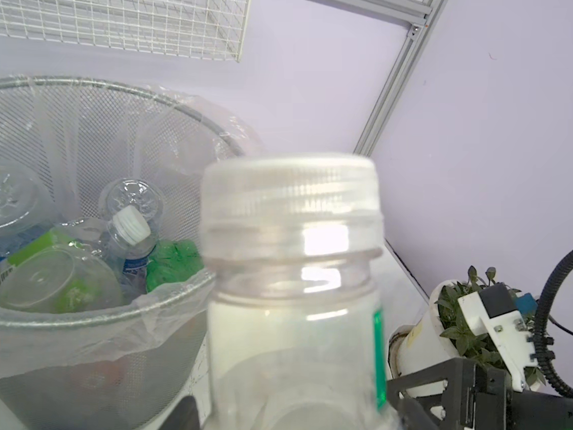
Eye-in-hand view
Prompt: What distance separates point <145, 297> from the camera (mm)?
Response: 206 millimeters

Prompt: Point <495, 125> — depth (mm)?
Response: 599 millimeters

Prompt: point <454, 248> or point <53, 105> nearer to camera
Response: point <53, 105>

